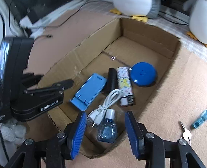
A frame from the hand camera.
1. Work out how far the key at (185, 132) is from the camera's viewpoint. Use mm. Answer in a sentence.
From where the picture was taken, the key at (185, 132) is about 151 mm away.
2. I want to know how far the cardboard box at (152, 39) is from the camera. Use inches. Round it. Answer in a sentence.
Relative to the camera, the cardboard box at (152, 39) sits at a depth of 9 in.
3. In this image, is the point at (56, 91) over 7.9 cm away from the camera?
yep
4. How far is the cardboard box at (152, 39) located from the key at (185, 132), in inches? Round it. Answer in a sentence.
In the real scene, the cardboard box at (152, 39) and the key at (185, 132) are separated by 8 in, point to point.
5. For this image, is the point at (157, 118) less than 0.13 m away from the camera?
nope
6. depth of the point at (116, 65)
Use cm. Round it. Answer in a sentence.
Relative to the camera, the point at (116, 65) sits at a depth of 24 cm.
